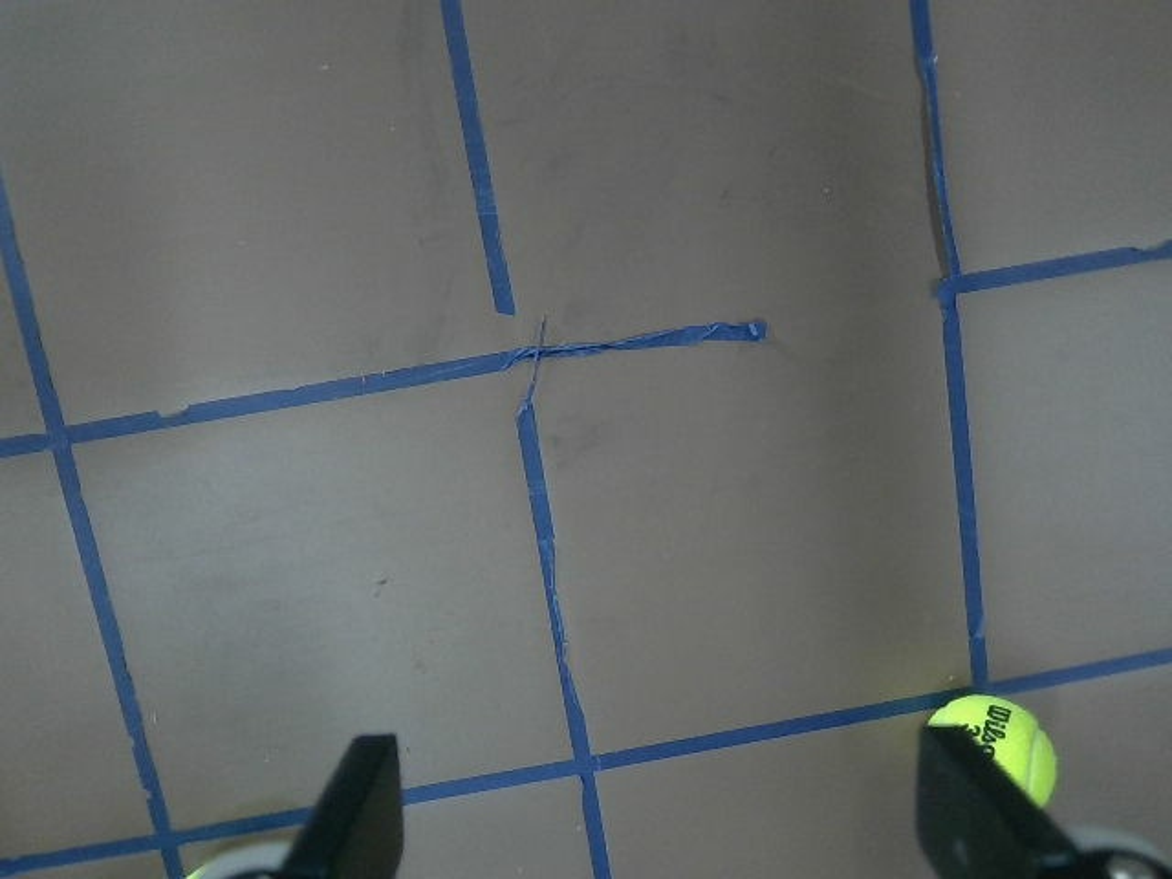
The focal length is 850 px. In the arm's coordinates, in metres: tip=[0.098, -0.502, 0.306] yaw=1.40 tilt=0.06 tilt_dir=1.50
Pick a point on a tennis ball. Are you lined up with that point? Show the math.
Tennis ball: at (1002, 727)
Going straight down, the gripper lands at: (583, 494)
Offset right in the image ≈ 0.218 m
Offset up in the image ≈ -0.126 m
Image right, in the arm's axes = (cos(yaw), sin(yaw)) = (cos(1.40), sin(1.40)) = (0.170, 0.985)
Image up, in the arm's axes = (-sin(yaw), cos(yaw)) = (-0.985, 0.170)
Move = offset right · image right + offset up · image up = 0.218 · (0.170, 0.985) + (-0.126) · (-0.985, 0.170) = (0.161, 0.193) m
Target = tip + move = (0.098, -0.502) + (0.161, 0.193) = (0.259, -0.309) m
Distance to move = √(0.161² + 0.193²) = 0.251 m
Lined up (within 0.02 m)? 0.251 ≥ 0.02, so no
